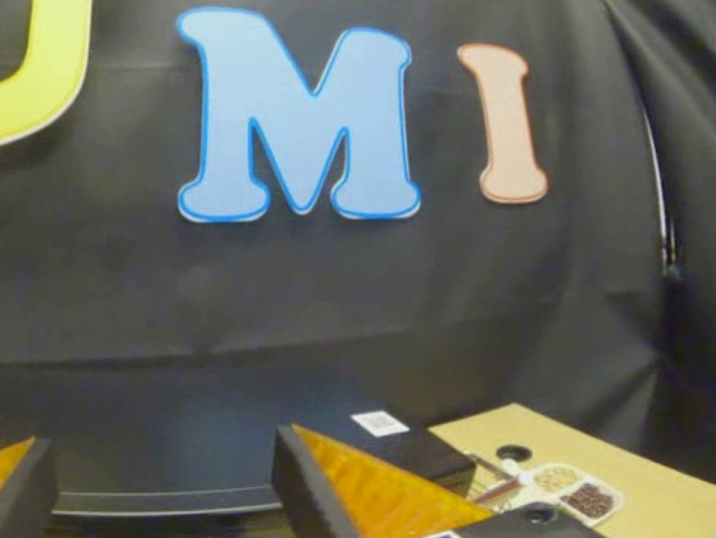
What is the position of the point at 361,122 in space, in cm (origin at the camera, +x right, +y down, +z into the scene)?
(1.5, -23.2, 66.8)

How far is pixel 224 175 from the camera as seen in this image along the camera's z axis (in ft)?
1.870

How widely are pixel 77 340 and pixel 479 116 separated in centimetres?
74.5

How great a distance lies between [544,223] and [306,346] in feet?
1.752

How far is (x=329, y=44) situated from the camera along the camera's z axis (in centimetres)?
65.6

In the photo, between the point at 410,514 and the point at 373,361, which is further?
the point at 373,361

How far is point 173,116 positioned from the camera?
1.765ft

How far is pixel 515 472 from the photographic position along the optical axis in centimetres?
56.0

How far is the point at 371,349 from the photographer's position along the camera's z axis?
27.26 inches

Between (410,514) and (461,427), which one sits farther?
(461,427)

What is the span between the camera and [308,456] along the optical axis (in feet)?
0.441

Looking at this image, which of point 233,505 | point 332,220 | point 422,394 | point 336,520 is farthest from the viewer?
point 422,394

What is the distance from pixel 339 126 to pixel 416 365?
0.413 meters

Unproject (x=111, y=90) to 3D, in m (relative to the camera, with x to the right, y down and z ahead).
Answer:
(-0.288, -0.253, 0.495)

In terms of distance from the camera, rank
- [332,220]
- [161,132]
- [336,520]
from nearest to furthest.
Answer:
[336,520] → [161,132] → [332,220]

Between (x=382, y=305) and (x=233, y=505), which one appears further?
(x=382, y=305)

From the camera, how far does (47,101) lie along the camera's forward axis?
1.467 feet

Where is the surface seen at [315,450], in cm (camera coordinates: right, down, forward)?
(-0.8, 6.3, 14.1)

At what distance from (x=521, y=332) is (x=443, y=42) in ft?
1.911

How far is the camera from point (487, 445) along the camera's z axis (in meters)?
0.694

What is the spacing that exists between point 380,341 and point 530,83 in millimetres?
653

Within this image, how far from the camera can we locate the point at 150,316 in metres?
0.545

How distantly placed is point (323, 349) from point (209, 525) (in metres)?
0.442
